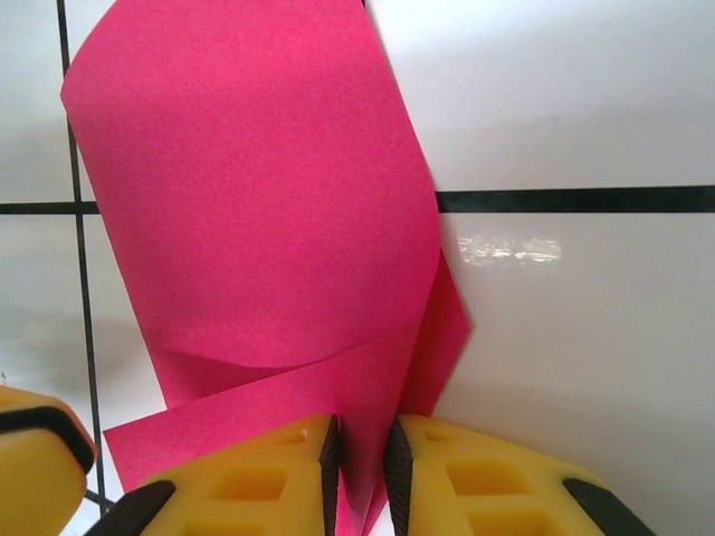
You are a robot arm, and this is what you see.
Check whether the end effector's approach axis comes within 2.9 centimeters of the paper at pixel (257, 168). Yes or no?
No.
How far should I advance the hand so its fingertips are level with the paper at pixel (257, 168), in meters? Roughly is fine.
0.03
